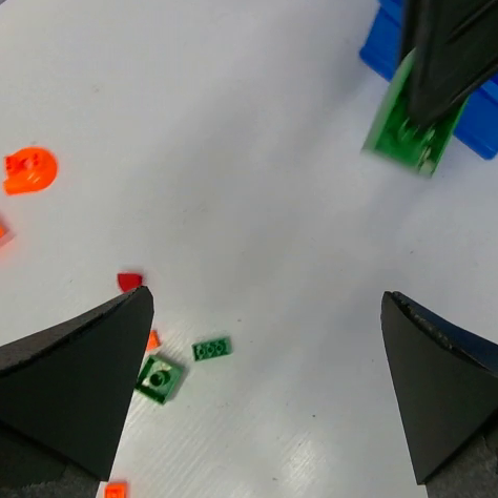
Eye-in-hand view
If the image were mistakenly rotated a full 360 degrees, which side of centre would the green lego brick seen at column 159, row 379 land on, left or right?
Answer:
left
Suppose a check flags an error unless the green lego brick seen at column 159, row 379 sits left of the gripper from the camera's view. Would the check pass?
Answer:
yes
